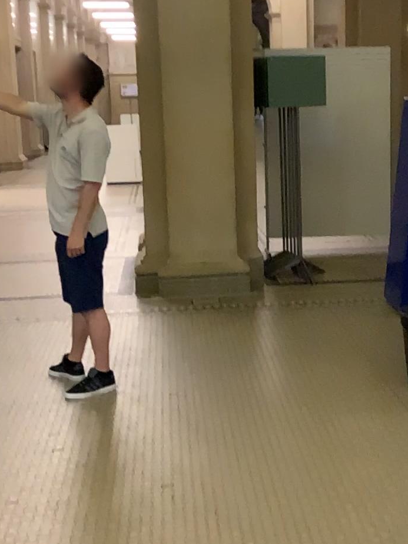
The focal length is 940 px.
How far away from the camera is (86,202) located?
15.6 feet

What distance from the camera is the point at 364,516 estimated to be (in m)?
3.36

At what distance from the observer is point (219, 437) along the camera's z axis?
4191 millimetres

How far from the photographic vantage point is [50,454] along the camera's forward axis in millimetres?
4102

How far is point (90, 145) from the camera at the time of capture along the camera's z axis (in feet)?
15.2
